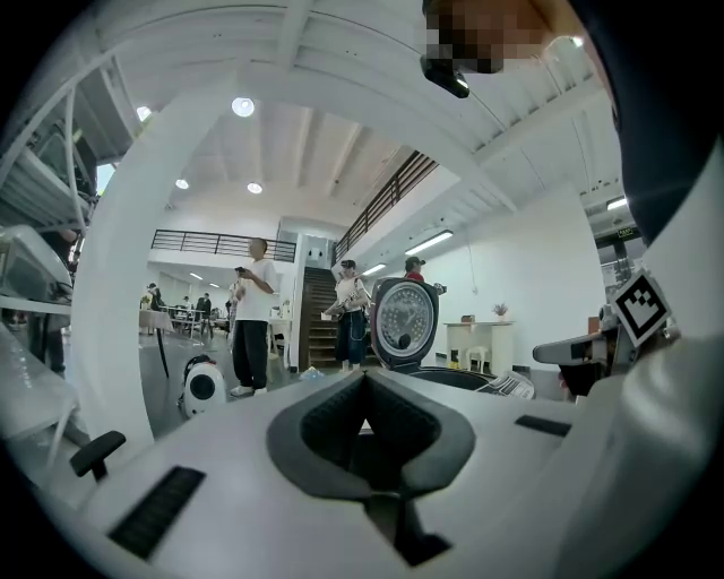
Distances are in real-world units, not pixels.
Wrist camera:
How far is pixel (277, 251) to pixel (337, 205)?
10 ft
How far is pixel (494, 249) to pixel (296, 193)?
21 ft
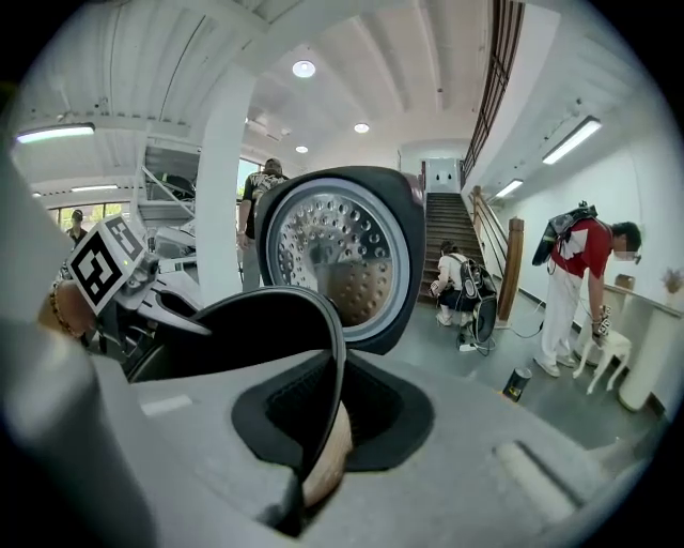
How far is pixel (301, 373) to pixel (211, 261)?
4 ft
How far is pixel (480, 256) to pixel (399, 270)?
11 ft
